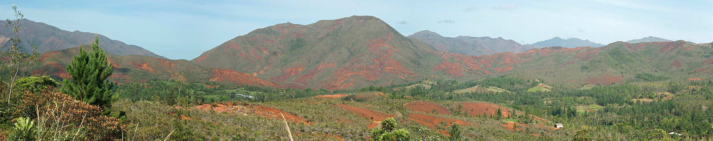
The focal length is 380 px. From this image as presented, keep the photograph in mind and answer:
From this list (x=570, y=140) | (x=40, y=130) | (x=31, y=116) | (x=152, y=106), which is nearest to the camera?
(x=40, y=130)

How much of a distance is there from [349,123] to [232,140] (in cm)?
2393

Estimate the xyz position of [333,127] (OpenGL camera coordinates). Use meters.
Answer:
(-1.97, -5.70, -38.84)

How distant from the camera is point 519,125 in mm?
70304

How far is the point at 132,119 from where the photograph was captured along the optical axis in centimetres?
2568

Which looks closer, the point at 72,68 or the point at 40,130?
the point at 40,130

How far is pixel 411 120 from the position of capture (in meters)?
61.1

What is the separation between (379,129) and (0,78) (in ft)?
126

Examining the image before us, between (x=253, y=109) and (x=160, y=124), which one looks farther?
(x=253, y=109)

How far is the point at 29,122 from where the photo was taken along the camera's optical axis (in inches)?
244

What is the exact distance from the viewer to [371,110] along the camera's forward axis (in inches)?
2526

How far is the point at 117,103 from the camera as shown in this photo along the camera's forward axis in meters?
35.2

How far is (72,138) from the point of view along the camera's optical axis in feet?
17.8

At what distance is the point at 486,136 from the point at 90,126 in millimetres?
51441

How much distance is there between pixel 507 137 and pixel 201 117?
41.5 metres

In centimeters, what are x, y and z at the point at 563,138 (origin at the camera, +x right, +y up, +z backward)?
(3267, -1079, -5664)

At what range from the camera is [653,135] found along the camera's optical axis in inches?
1366

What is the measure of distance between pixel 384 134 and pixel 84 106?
10684 millimetres

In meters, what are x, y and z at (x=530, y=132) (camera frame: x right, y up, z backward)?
(30.55, -10.76, -63.56)

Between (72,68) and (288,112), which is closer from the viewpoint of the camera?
(72,68)

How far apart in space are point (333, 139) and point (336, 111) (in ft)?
64.8

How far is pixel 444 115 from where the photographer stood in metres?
78.0

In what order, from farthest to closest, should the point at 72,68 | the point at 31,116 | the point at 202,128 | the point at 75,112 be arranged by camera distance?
1. the point at 202,128
2. the point at 72,68
3. the point at 31,116
4. the point at 75,112
